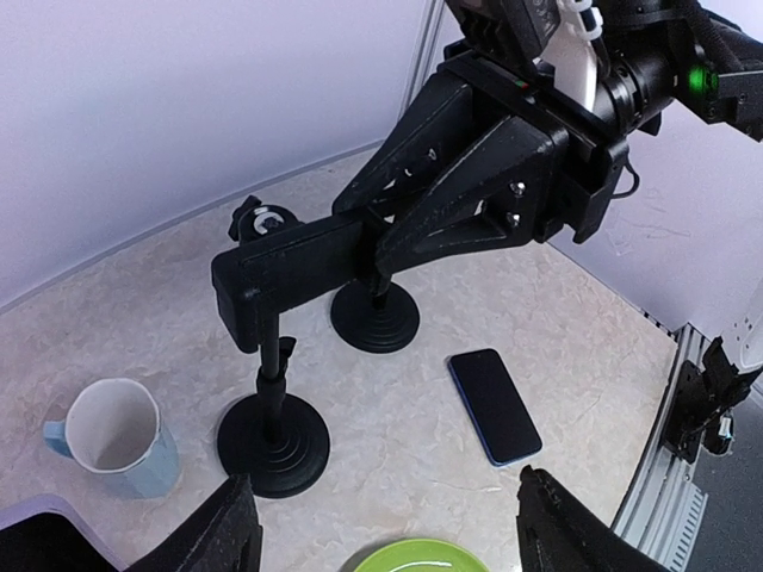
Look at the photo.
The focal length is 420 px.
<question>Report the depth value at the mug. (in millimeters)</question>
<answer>311</answer>
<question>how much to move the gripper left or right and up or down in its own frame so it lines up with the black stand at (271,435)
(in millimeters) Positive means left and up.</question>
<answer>[103, -195]</answer>
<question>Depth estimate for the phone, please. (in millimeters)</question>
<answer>441</answer>
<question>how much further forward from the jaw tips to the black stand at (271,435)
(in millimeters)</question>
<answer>204</answer>
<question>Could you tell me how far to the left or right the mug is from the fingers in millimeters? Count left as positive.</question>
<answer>244</answer>
